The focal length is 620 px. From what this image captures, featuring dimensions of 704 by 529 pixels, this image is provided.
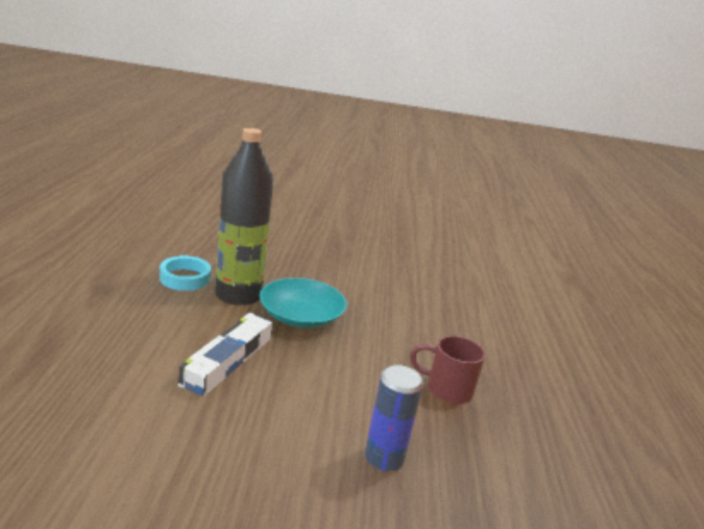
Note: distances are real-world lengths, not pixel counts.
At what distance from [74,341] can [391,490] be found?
53.1cm

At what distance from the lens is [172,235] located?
1326 millimetres

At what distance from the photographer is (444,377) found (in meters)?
0.942

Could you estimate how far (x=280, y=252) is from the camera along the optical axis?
1.331 m

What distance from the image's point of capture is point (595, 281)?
4.738 feet

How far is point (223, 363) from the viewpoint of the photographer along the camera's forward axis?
2.944 ft

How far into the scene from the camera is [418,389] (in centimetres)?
75.2

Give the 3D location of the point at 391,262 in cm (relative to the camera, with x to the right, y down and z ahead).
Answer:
(8.6, -0.3, 137.0)

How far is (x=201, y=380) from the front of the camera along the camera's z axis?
2.823 ft

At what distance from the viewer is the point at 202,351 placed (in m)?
0.907

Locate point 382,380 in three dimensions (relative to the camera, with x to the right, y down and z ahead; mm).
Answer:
(37, 142, 756)

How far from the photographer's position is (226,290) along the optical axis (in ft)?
3.604

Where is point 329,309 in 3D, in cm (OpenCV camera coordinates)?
(-4.1, 8.2, 112.9)
